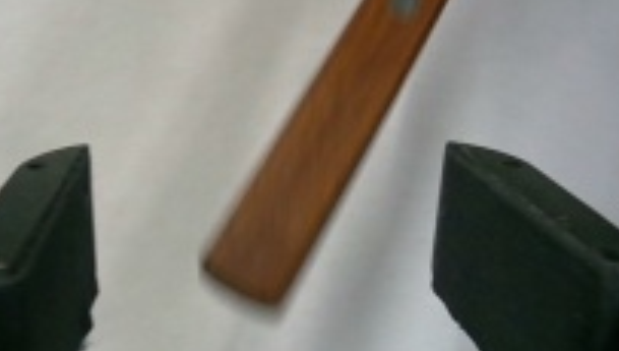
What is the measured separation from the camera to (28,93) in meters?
0.18

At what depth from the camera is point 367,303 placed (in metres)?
0.18

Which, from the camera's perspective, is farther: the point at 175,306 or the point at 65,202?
the point at 175,306

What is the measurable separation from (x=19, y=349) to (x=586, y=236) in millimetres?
62

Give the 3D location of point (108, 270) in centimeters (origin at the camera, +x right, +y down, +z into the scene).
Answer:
(-5.4, 2.5, 17.4)

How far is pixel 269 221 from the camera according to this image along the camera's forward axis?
4.34 inches

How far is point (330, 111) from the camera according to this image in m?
0.12

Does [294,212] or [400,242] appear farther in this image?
[400,242]

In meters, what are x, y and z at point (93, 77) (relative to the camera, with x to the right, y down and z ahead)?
(-0.064, -0.029, 0.188)

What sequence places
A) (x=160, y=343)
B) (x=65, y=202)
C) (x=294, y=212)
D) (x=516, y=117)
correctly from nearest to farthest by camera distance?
(x=65, y=202)
(x=294, y=212)
(x=160, y=343)
(x=516, y=117)

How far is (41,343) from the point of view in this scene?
0.239ft

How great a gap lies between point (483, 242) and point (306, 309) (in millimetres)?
91

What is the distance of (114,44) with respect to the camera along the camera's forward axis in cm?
19.1

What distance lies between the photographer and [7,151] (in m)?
0.18

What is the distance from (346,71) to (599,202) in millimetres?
99

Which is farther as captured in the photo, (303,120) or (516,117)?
(516,117)

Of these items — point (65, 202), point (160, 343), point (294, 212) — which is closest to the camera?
point (65, 202)

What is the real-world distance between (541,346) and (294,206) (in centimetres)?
4.4

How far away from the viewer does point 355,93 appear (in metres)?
0.12

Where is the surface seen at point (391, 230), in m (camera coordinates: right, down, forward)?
(0.021, 0.014, 0.182)

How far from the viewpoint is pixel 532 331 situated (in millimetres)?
82
